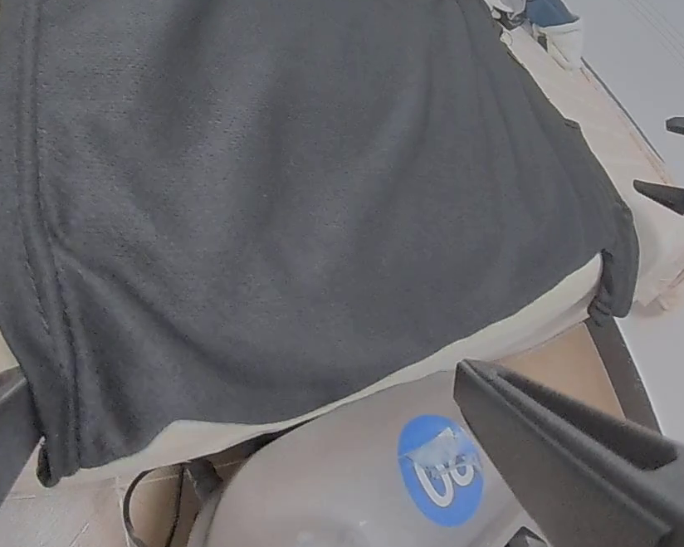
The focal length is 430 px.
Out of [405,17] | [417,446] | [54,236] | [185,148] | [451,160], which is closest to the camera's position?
[54,236]

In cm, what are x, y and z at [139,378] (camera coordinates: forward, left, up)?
(9.8, 4.8, -2.7)

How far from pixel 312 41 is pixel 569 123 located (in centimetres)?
43.6

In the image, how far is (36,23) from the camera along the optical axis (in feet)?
0.323

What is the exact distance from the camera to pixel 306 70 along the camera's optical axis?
187mm

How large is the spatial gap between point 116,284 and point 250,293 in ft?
0.134

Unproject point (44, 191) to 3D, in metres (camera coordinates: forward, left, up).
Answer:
(0.090, 0.074, 0.018)

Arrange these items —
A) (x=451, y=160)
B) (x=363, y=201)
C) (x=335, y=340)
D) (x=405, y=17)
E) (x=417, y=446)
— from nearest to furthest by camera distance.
(x=335, y=340) < (x=363, y=201) < (x=451, y=160) < (x=405, y=17) < (x=417, y=446)

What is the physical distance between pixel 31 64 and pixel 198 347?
0.096 m

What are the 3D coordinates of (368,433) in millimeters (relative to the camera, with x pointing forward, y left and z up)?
(343, -23, -125)

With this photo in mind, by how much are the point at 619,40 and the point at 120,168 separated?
4.976 feet

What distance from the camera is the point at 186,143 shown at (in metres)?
0.128

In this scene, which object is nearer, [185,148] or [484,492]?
[185,148]

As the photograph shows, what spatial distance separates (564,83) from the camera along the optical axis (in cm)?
78.0

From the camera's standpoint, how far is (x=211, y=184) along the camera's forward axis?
130 mm

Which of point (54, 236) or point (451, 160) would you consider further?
point (451, 160)

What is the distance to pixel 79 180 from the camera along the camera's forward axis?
98 mm

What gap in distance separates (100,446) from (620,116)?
4.676 ft

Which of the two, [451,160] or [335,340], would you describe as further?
[451,160]

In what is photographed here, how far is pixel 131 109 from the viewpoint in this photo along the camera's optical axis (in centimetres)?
11.7

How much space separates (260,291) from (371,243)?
0.197 ft

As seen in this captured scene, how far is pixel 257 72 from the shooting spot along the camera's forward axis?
0.163 metres

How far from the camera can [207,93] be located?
0.462ft
